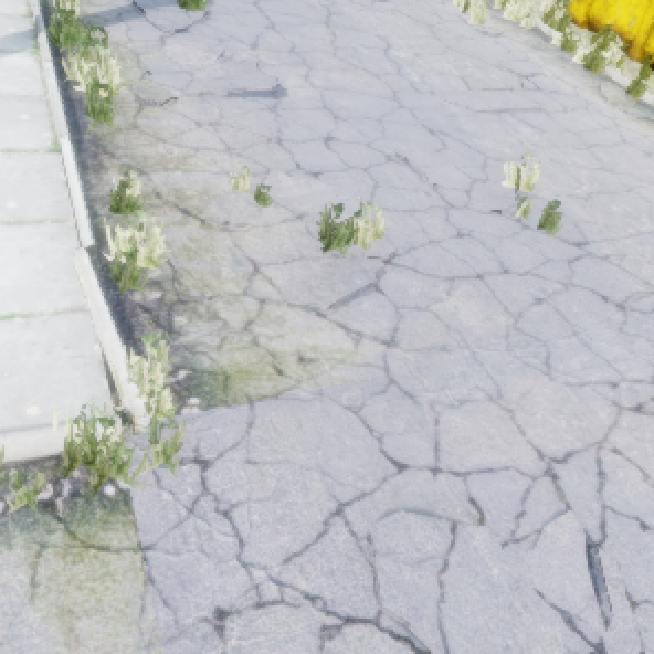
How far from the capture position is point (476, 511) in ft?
14.0

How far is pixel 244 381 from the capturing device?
4670 mm

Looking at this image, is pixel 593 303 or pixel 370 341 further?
pixel 593 303

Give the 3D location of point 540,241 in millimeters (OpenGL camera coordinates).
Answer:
(2100, 840, -6671)

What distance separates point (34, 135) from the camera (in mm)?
6275

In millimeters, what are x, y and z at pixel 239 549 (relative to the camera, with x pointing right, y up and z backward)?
(-397, -1060, -3862)

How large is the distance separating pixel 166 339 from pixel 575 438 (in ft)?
9.00

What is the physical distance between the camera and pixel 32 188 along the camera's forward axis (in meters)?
5.72

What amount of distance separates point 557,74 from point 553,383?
7.64 metres

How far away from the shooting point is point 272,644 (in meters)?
3.56

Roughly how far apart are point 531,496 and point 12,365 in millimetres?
3141

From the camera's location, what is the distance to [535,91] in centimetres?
997

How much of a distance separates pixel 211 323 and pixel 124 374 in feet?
2.61

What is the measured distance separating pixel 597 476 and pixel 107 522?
2.91 meters

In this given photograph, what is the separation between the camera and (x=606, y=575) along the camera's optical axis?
13.2 ft

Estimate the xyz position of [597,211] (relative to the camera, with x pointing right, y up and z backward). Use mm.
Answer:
(3013, 1285, -7422)

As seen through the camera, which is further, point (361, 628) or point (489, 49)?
point (489, 49)

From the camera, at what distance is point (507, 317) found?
5.68 metres

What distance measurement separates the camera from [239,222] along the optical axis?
5870 mm

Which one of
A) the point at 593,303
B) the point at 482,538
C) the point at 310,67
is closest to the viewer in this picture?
the point at 482,538

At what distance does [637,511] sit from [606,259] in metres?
2.96

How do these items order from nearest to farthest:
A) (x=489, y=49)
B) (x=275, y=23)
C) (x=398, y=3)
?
(x=275, y=23) < (x=489, y=49) < (x=398, y=3)

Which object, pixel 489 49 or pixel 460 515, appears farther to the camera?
pixel 489 49
